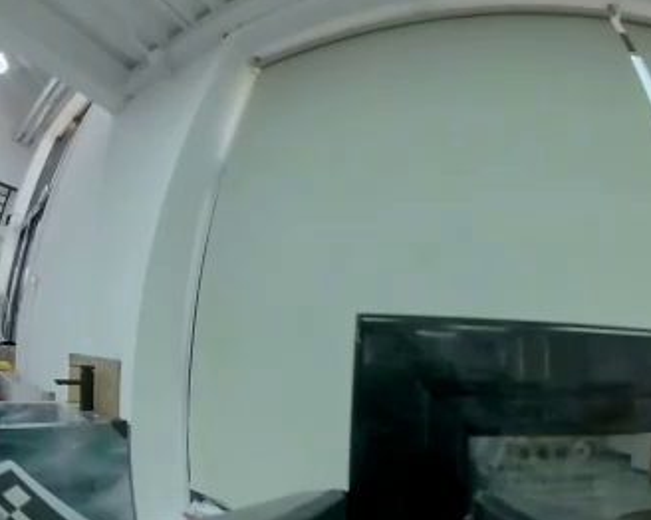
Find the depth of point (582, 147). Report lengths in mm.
about 713 millimetres

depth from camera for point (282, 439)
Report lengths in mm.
about 861 millimetres

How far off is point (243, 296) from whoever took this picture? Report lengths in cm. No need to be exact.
about 112 centimetres

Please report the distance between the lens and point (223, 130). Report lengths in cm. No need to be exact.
about 149 centimetres

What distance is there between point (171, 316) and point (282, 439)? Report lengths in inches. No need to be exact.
about 26 inches

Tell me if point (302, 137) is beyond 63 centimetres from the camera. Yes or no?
yes

